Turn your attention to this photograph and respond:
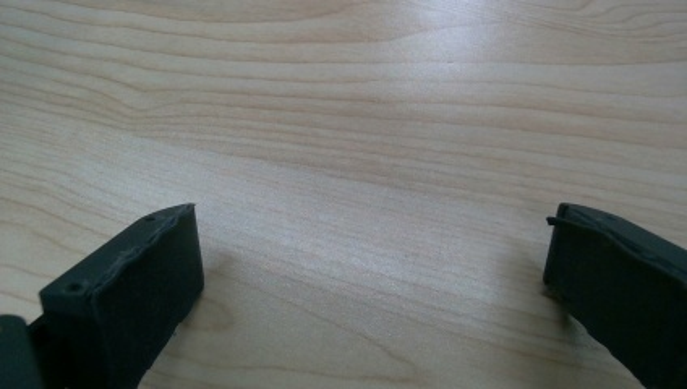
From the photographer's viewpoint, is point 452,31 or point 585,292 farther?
point 452,31

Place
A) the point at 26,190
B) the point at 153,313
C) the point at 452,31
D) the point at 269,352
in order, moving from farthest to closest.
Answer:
1. the point at 452,31
2. the point at 26,190
3. the point at 269,352
4. the point at 153,313

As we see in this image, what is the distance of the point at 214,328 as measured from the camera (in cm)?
9.1

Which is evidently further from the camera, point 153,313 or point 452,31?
point 452,31

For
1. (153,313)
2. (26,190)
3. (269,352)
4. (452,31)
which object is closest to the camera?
(153,313)

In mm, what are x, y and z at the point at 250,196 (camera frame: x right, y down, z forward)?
(-28, 1, 108)

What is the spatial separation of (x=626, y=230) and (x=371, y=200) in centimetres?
6.1

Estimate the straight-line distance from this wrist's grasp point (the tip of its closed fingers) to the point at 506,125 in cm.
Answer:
5.6

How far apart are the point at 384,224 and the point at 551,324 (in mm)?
51

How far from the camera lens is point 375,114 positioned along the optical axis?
122 millimetres

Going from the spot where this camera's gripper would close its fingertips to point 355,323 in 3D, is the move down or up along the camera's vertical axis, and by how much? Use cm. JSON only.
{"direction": "down", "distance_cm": 2.7}

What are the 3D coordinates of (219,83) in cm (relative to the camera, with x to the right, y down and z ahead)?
(-4.5, -4.0, 12.8)

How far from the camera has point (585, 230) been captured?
0.233 feet

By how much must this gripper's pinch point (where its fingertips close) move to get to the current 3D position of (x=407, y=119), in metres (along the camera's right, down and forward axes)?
(0.013, -0.032, 0.008)

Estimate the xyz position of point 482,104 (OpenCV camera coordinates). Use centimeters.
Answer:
(4.9, -3.2, 12.4)

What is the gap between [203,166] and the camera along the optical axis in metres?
0.11

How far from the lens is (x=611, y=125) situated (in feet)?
0.40

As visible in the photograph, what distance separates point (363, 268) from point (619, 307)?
5.6 cm

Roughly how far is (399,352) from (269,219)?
5.1 centimetres

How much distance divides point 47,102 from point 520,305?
16.8 centimetres

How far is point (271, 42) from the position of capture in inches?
5.41

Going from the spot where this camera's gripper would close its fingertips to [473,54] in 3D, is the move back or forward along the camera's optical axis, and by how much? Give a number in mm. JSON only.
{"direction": "forward", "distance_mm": 22}

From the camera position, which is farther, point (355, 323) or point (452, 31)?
point (452, 31)

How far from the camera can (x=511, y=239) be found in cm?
10.2

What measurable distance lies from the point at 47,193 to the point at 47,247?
0.02 metres

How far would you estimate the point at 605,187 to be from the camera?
110mm

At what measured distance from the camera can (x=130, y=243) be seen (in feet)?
0.21
